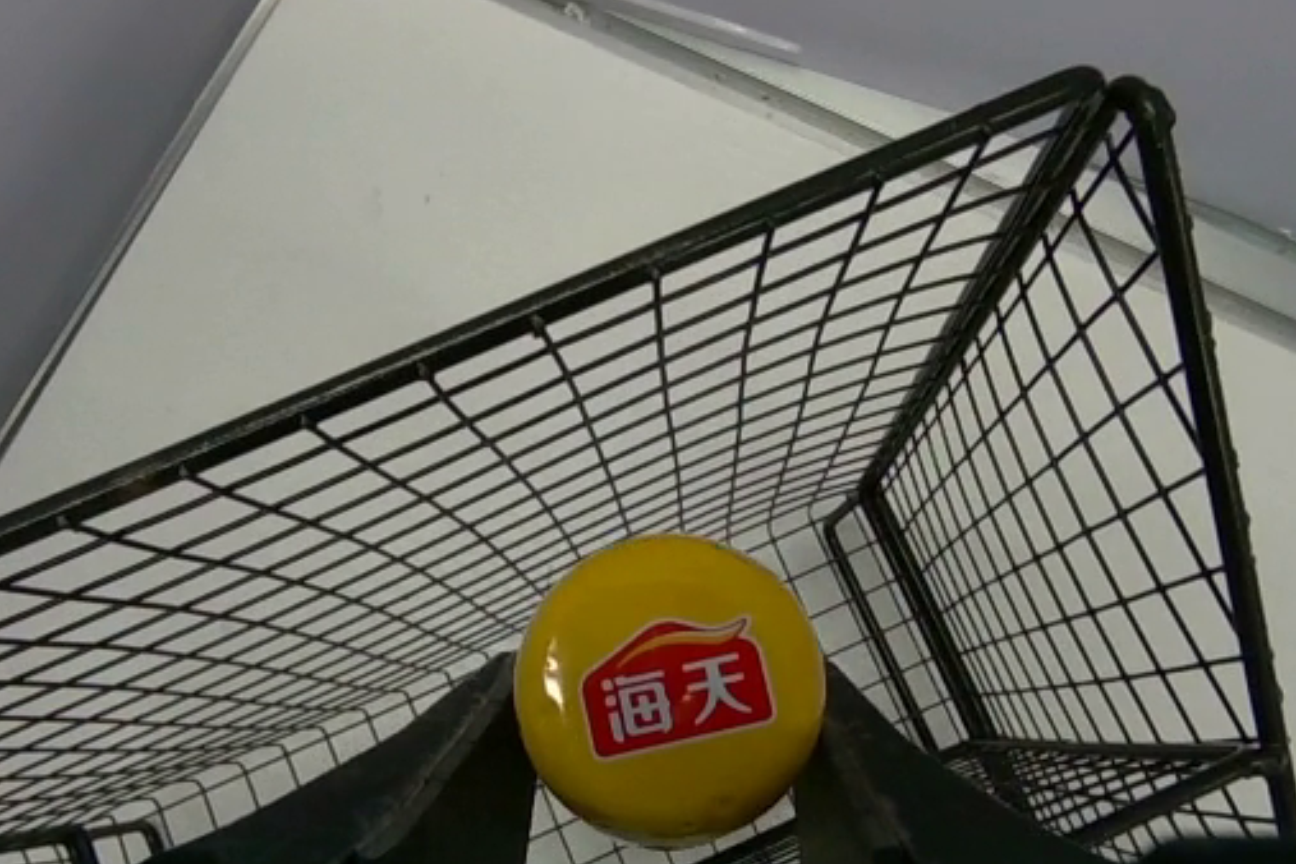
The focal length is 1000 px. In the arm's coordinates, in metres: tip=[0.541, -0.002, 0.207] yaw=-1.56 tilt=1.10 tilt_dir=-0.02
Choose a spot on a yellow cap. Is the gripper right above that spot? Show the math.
Yellow cap: at (668, 663)
Going straight down, the gripper lands at: (668, 679)
Error right in the picture ≈ 0.000 m
Error up in the picture ≈ -0.003 m
Picture right, in the arm's axes = (cos(yaw), sin(yaw)) = (cos(-1.56), sin(-1.56)) = (0.011, -1.000)
Picture up, in the arm's axes = (-sin(yaw), cos(yaw)) = (1.000, 0.011)
Move = error right × picture right + error up × picture up = 0.000 × (0.011, -1.000) + (-0.003) × (1.000, 0.011) = (-0.003, 0.000) m
Target = tip + move = (0.541, -0.002) + (-0.003, 0.000) = (0.538, -0.002) m
Length of the move = √((-0.003)² + 0.000²) = 0.003 m
Lined up (within 0.02 m)? 0.003 < 0.02, so yes
